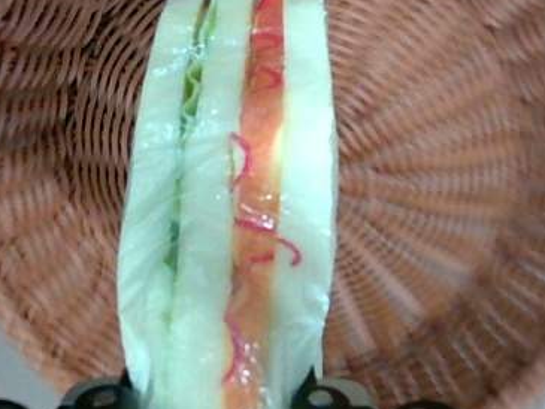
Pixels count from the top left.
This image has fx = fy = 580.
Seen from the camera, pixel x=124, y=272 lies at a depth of 5.3 in.
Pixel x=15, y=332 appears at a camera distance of 10.8 in.
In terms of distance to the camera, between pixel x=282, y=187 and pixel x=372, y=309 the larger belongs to pixel x=372, y=309.
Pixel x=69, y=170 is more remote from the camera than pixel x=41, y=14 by 2.0 in.
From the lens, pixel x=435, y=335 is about 11.7 in away.
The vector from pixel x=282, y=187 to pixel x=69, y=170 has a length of 7.2 in.
